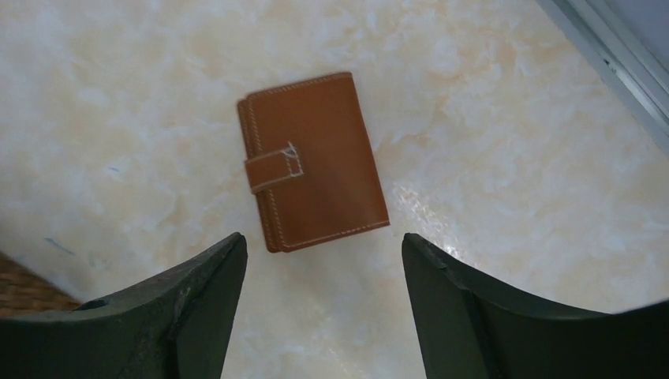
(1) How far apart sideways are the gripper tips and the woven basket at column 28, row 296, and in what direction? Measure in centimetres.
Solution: left 20.9 centimetres
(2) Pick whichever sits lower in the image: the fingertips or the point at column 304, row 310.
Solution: the point at column 304, row 310
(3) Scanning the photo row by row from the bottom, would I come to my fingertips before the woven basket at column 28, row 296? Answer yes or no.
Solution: no
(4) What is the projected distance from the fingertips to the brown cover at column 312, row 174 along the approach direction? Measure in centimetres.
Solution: 6.4 centimetres
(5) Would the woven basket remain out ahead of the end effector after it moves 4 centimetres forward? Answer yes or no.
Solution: no
